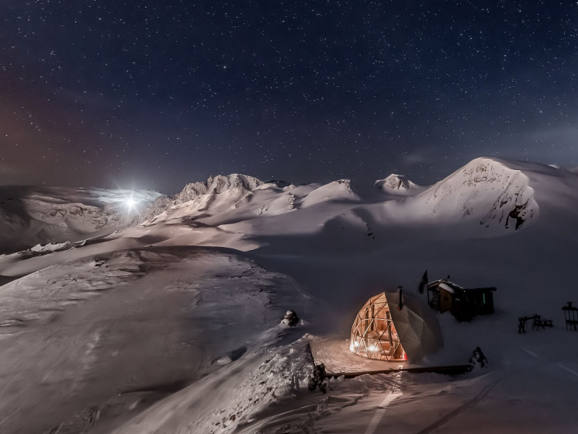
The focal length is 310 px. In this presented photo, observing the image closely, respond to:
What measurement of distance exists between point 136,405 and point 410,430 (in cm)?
1133

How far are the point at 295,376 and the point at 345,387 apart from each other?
1.77 metres

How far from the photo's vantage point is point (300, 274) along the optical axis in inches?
1069

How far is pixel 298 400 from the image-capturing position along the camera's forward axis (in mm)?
8791

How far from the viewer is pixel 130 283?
76.1 feet

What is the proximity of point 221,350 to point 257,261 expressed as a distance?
1294 centimetres

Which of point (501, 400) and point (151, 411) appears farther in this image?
point (151, 411)

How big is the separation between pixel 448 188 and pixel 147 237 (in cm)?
6455

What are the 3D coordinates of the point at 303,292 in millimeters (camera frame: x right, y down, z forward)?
(1088, 5567, 22836)

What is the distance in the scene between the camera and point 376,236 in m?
50.8

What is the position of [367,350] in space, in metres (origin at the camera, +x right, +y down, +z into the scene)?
(3.37, 5.74, 13.31)

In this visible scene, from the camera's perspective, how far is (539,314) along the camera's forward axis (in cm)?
1824

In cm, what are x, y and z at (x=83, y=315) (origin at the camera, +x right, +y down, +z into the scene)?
(-1271, 611, 1918)

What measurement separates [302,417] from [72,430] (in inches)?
404

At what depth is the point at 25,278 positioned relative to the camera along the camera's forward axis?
2460 centimetres

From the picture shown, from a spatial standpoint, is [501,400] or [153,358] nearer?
[501,400]

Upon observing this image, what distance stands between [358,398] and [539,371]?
6.89 metres

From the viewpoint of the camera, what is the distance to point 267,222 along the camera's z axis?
207ft

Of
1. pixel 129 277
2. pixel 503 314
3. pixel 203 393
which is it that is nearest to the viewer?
pixel 203 393

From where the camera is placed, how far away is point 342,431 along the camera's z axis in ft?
20.2

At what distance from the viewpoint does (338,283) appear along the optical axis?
26.6 meters

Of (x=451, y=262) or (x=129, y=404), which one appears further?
(x=451, y=262)

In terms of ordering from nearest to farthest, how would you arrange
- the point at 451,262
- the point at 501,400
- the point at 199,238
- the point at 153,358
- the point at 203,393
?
the point at 501,400 < the point at 203,393 < the point at 153,358 < the point at 451,262 < the point at 199,238
